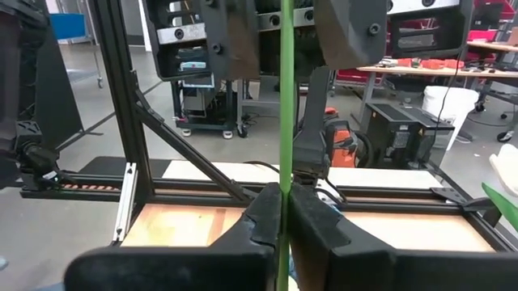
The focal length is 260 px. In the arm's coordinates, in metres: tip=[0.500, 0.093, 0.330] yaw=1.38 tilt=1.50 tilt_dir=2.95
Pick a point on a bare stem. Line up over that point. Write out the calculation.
Bare stem: pixel (283, 182)
Where the gripper would land: (285, 190)
Gap right in the picture ≈ -0.001 m
Gap up in the picture ≈ 0.000 m
Picture right, in the arm's axes = (cos(yaw), sin(yaw)) = (cos(1.38), sin(1.38)) = (0.190, 0.982)
Picture up, in the arm's axes = (-sin(yaw), cos(yaw)) = (-0.982, 0.190)
Move = gap right × picture right + gap up × picture up = -0.001 × (0.190, 0.982) + 0.000 × (-0.982, 0.190) = (0.000, -0.001) m
Target = tip + move = (0.500, 0.093) + (0.000, -0.001) = (0.500, 0.092) m
Distance to move = √(0.000² + (-0.001)²) = 0.001 m
Lined up already (within 0.02 m)? 0.001 < 0.02, so yes
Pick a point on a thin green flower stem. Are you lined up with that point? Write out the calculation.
Thin green flower stem: pixel (285, 96)
Where the gripper would land: (285, 190)
Gap right in the picture ≈ -0.001 m
Gap up in the picture ≈ 0.010 m
Picture right, in the arm's axes = (cos(yaw), sin(yaw)) = (cos(1.38), sin(1.38)) = (0.190, 0.982)
Picture up, in the arm's axes = (-sin(yaw), cos(yaw)) = (-0.982, 0.190)
Move = gap right × picture right + gap up × picture up = -0.001 × (0.190, 0.982) + 0.010 × (-0.982, 0.190) = (-0.010, 0.001) m
Target = tip + move = (0.500, 0.093) + (-0.010, 0.001) = (0.490, 0.094) m
Distance to move = √((-0.010)² + 0.001²) = 0.010 m
Lined up (within 0.02 m)? 0.010 < 0.02, so yes
